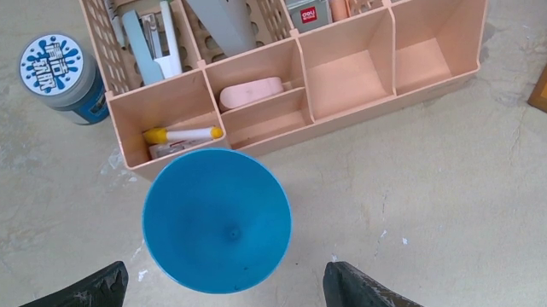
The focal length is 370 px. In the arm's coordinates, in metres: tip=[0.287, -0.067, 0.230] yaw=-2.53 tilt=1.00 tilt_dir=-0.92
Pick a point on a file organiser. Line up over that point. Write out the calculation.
File organiser: pixel (362, 76)
Going straight down, the gripper lands at: (246, 268)
Gap right in the image ≈ 0.104 m
Gap up in the image ≈ 0.185 m
Image right, in the arm's axes = (cos(yaw), sin(yaw)) = (cos(-2.53), sin(-2.53)) = (-0.819, -0.574)
Image up, in the arm's axes = (-sin(yaw), cos(yaw)) = (0.574, -0.819)
Move = gap right × image right + gap up × image up = 0.104 × (-0.819, -0.574) + 0.185 × (0.574, -0.819) = (0.021, -0.211) m
Target = tip + move = (0.287, -0.067) + (0.021, -0.211) = (0.308, -0.278) m
Distance to move = √(0.021² + (-0.211)²) = 0.212 m
Already lined up (within 0.02 m)? 0.212 ≥ 0.02, so no
